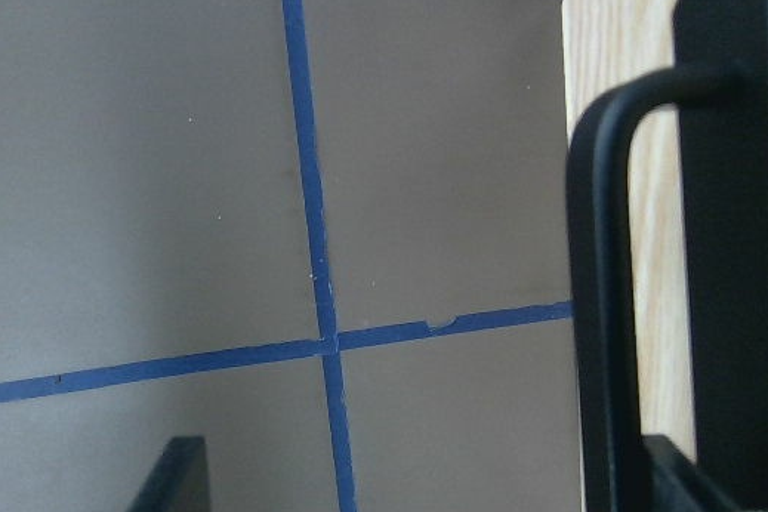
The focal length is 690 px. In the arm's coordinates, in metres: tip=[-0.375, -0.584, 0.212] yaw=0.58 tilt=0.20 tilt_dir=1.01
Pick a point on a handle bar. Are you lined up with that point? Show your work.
Handle bar: pixel (604, 379)
Spot straight below the gripper: (325, 314)
Error right in the picture ≈ 0.031 m
Error up in the picture ≈ 0.024 m (measured in the arm's xy plane; from this camera angle, the point appears below the landing spot)
Picture right, in the arm's axes = (cos(yaw), sin(yaw)) = (cos(0.58), sin(0.58)) = (0.836, 0.548)
Picture up, in the arm's axes = (-sin(yaw), cos(yaw)) = (-0.548, 0.836)
Move = error right × picture right + error up × picture up = 0.031 × (0.836, 0.548) + 0.024 × (-0.548, 0.836) = (0.013, 0.037) m
Target = tip + move = (-0.375, -0.584) + (0.013, 0.037) = (-0.362, -0.547) m
Distance to move = √(0.013² + 0.037²) = 0.039 m
Lined up (within 0.02 m)? 0.039 ≥ 0.02, so no
